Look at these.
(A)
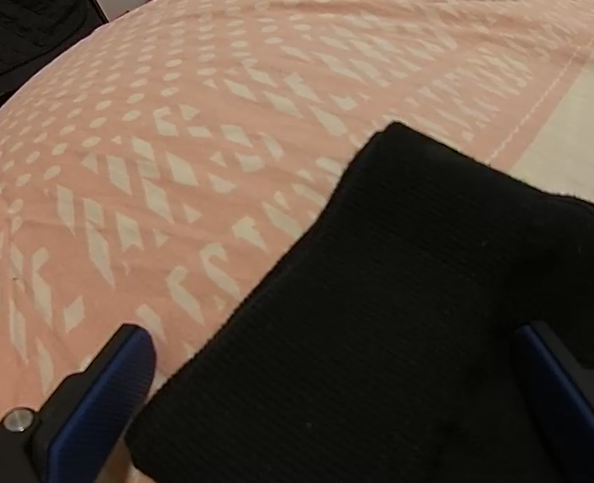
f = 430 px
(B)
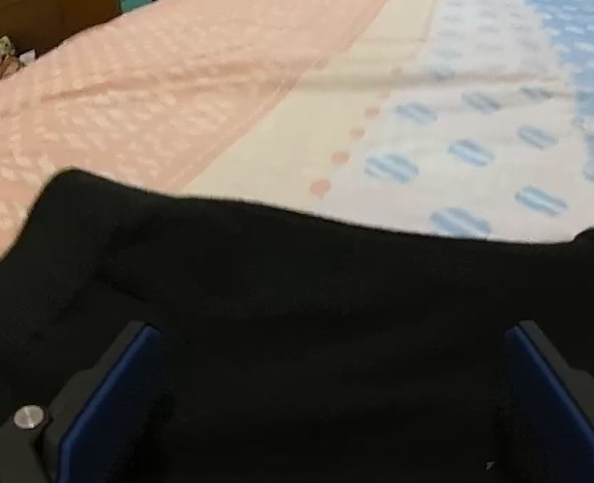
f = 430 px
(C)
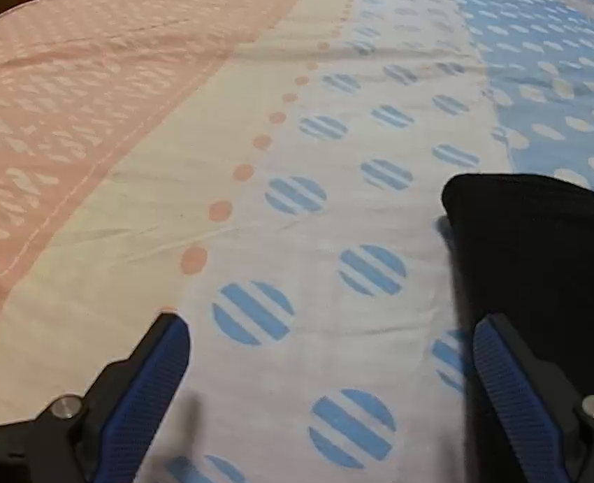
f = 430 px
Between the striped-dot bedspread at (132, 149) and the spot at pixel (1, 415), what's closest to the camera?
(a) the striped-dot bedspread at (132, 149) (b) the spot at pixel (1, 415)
b
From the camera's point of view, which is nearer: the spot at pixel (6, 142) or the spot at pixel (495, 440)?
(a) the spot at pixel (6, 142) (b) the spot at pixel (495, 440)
b
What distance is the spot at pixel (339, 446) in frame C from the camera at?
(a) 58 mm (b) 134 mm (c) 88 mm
b
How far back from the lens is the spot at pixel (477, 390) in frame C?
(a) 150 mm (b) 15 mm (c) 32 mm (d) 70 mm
a
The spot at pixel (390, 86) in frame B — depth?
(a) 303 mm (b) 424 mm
a
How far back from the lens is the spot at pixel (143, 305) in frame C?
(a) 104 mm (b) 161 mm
b
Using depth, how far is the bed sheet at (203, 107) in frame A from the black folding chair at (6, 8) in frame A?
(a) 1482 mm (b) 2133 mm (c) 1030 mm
a
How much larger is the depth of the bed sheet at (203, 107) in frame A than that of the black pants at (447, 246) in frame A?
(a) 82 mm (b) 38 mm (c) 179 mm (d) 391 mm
a
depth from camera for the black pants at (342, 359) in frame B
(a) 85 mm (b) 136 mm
b
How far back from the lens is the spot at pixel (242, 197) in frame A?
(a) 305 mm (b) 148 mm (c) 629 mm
b
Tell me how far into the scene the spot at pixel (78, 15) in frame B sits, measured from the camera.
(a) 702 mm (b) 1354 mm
b
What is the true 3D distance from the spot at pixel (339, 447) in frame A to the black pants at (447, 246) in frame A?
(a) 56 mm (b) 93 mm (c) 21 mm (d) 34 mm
a
